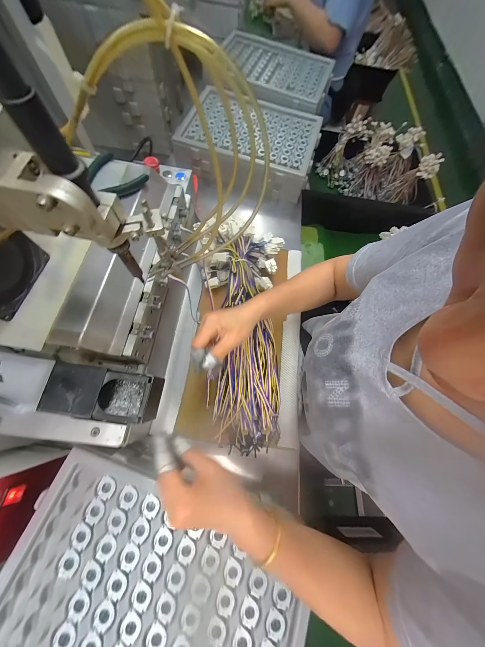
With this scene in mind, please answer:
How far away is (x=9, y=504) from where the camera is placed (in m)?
0.28

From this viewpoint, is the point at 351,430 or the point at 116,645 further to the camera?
the point at 116,645

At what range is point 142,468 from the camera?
13.09 inches

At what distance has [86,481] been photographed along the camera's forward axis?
0.33 m

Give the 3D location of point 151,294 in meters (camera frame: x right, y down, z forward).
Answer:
(-0.125, -0.040, 0.297)

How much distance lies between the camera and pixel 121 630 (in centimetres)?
27.4

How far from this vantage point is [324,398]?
26.3 cm

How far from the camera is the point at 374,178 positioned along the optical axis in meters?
1.04

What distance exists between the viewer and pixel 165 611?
28.2 cm

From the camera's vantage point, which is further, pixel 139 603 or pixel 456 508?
pixel 139 603

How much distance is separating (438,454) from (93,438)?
37.1 centimetres

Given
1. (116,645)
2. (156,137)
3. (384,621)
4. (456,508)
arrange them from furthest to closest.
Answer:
(156,137) → (116,645) → (384,621) → (456,508)

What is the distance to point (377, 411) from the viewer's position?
0.21 metres

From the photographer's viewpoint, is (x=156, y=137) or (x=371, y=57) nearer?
(x=156, y=137)

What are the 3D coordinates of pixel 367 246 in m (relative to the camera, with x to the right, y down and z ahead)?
(0.183, -0.113, 0.316)

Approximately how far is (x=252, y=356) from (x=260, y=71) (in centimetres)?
98.4

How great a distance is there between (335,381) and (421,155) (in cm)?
142.8

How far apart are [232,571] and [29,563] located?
0.27 meters

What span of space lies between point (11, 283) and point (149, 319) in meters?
0.14

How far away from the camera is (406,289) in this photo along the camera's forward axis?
0.717ft

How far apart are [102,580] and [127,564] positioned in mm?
33

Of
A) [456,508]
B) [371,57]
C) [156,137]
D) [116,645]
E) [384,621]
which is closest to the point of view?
[456,508]

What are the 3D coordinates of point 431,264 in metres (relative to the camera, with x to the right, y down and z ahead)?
(0.181, -0.056, 0.206)
